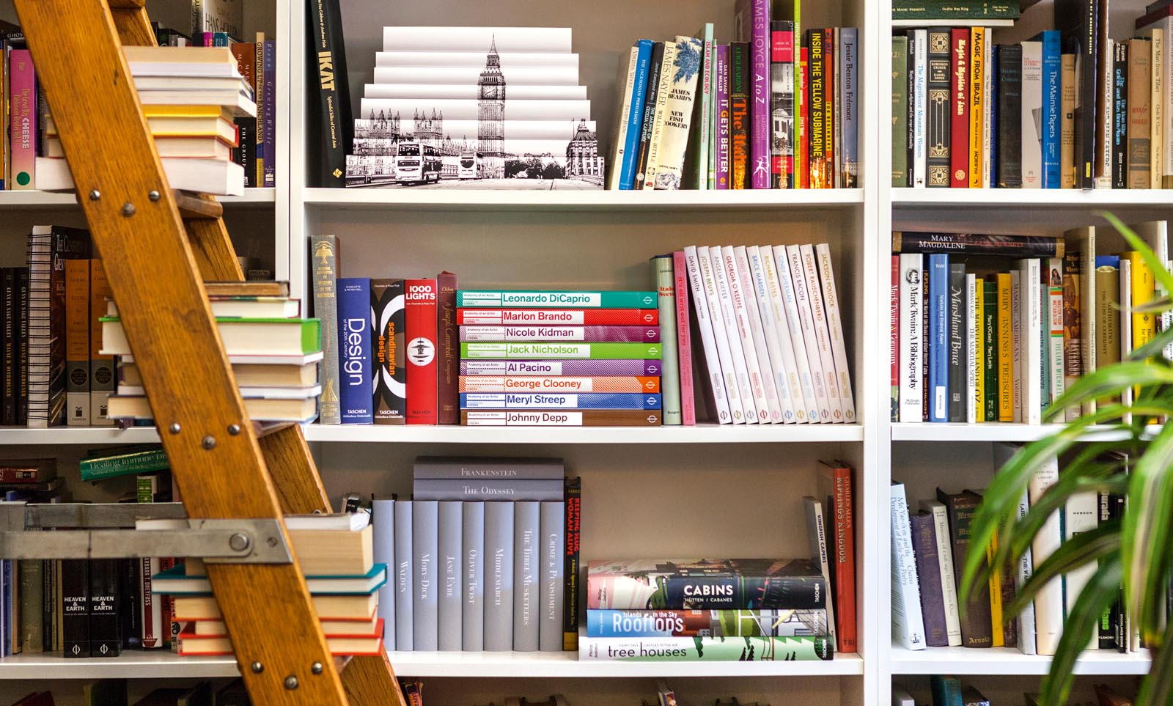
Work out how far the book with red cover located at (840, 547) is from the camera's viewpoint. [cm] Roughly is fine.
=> 152 cm or so.
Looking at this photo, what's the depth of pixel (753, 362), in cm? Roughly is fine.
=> Looks like 150 cm.
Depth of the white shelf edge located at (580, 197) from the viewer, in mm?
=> About 1473 mm.
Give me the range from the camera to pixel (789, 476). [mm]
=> 1641 mm, roughly.
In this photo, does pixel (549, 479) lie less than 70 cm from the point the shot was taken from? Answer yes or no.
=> No
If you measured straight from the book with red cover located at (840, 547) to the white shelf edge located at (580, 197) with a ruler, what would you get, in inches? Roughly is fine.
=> It comes to 19 in.
